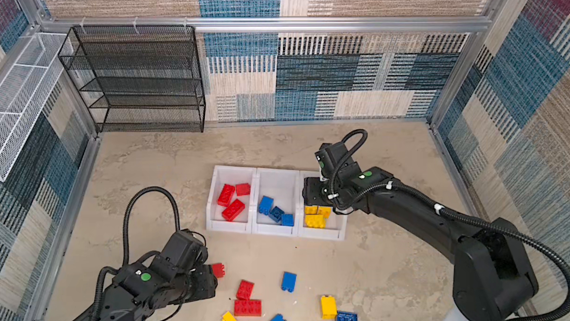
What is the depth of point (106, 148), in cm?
118.6
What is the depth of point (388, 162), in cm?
112.1
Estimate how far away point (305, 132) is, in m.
1.20
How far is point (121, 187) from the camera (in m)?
1.07
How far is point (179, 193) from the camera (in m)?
1.05
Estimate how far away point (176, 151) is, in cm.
115.9
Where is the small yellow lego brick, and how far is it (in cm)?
(229, 320), 81.9 cm
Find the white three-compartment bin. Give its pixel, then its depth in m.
(241, 198), 1.020 m
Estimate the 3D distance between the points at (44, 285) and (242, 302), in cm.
53.8
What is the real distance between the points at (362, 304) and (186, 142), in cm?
70.8
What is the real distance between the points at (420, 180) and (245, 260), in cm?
57.6
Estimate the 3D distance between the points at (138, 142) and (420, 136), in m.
0.94
